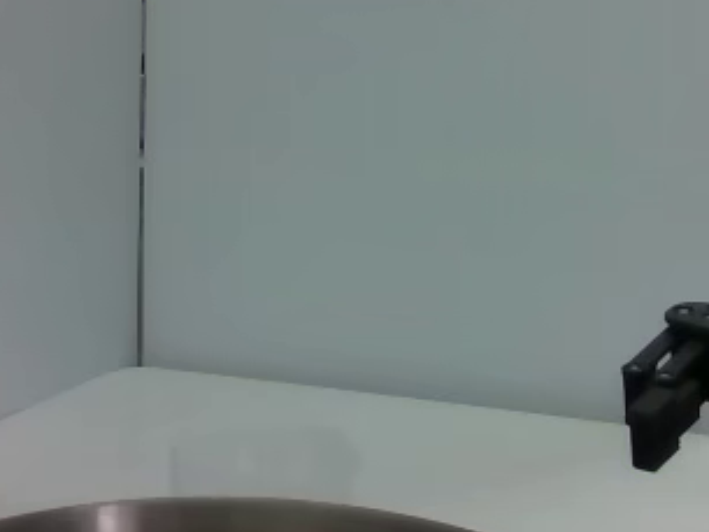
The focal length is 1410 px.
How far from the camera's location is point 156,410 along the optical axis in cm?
86.6

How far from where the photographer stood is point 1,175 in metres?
0.807

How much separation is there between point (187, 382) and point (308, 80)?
0.215 metres

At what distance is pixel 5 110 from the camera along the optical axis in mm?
806

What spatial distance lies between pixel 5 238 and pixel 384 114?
0.829 ft

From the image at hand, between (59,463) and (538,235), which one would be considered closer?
(59,463)

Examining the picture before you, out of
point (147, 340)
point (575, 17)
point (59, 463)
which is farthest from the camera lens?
point (147, 340)

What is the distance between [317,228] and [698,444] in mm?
271

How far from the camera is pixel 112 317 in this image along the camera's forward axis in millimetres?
950

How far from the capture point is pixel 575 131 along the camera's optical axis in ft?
2.834

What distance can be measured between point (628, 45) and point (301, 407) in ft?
0.971

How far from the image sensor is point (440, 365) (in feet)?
2.998

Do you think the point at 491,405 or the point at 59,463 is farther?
the point at 491,405

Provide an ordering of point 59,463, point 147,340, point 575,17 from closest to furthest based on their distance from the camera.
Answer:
point 59,463 < point 575,17 < point 147,340

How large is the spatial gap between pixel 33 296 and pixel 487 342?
11.16 inches

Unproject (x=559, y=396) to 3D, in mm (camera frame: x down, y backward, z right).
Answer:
(80, -889, 125)

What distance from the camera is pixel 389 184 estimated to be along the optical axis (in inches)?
35.80

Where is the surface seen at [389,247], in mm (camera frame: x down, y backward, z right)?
(-12, -915, 22)

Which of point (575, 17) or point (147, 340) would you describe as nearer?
point (575, 17)

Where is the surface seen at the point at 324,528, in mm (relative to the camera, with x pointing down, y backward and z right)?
(78, -425, -9)

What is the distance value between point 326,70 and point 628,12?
0.633 feet

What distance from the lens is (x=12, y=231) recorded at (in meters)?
0.822

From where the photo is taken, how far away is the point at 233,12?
929 millimetres
